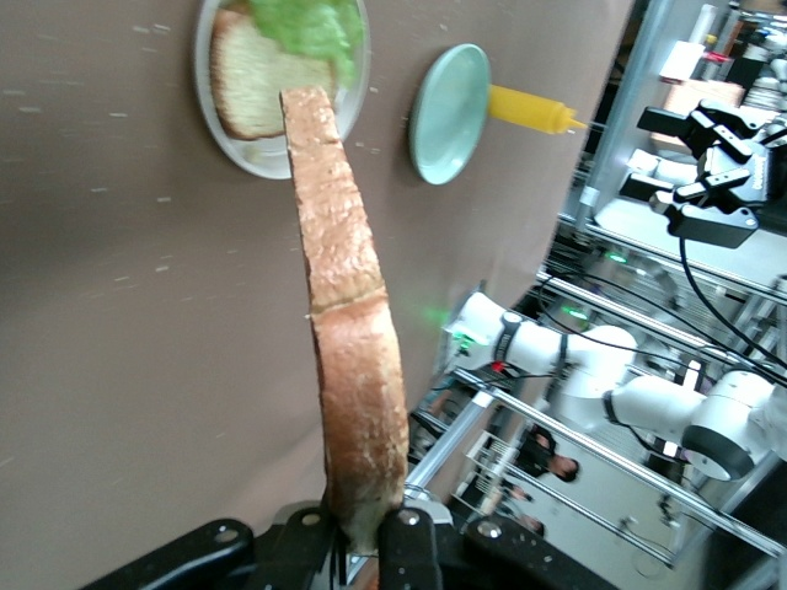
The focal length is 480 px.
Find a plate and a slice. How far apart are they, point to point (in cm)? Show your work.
Plate: at (449, 110), depth ≈ 71.0 cm
Slice: at (357, 344), depth ≈ 9.8 cm
Gap across the image ≈ 30.6 cm
Depth gap = 71.0 - 9.8 = 61.2 cm
Straight-line distance = √(gap across the image² + depth gap²) = √(30.6² + 61.2²) = 68.4 cm
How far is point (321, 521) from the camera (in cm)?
11.4
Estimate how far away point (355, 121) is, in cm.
55.7
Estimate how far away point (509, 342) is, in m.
1.120
